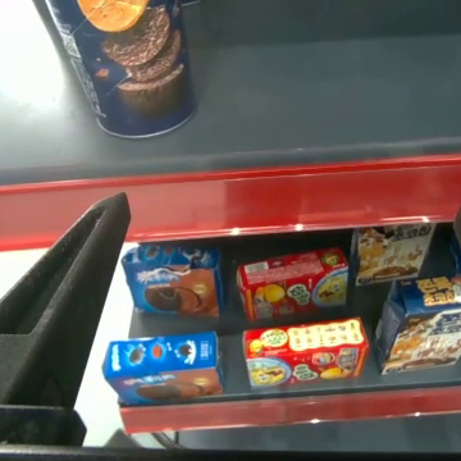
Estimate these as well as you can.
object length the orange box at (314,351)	14.6 cm
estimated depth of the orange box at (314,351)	49.8 cm
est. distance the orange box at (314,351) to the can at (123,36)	39.9 cm
